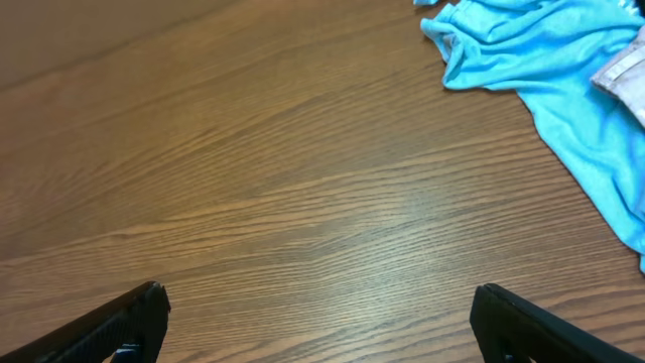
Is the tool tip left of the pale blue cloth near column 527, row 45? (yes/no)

Yes

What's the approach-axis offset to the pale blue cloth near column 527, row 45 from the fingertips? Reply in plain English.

The pale blue cloth near column 527, row 45 is 319 mm ahead.

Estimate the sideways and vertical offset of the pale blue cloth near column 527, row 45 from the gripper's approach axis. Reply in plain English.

Move 229 mm right and 57 mm up.

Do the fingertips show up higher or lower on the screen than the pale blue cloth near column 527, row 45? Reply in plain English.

The fingertips are lower in the picture.

